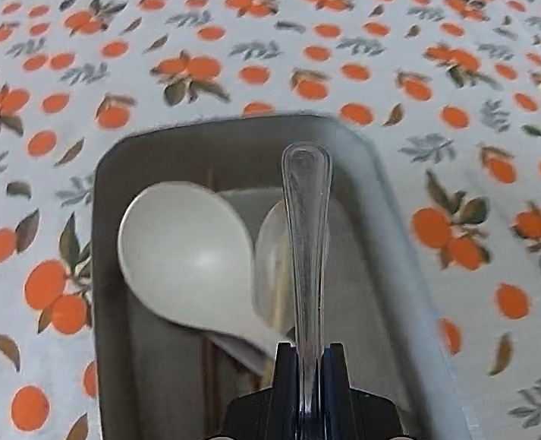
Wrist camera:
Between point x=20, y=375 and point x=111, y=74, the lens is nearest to point x=20, y=375.
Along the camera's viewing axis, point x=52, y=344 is 0.201 meters out.
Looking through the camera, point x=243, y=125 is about 0.214 meters away.
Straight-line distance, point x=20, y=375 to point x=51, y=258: 0.063 meters.
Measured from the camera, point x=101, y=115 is 0.286 meters away.
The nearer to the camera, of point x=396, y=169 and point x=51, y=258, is point x=51, y=258.
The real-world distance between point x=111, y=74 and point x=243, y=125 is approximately 0.151 meters.
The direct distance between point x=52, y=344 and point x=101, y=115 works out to 0.152 meters.
